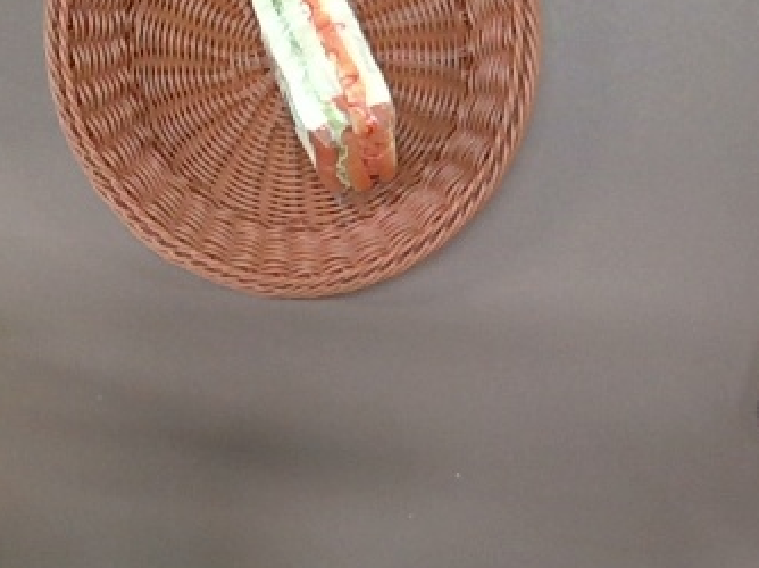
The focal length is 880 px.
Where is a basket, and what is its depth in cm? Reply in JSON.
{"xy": [151, 119], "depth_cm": 58.0}
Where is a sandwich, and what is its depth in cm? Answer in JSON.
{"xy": [323, 60], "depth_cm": 47.5}
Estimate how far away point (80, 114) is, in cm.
54.1
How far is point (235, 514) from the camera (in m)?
0.691
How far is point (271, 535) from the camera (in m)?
0.695
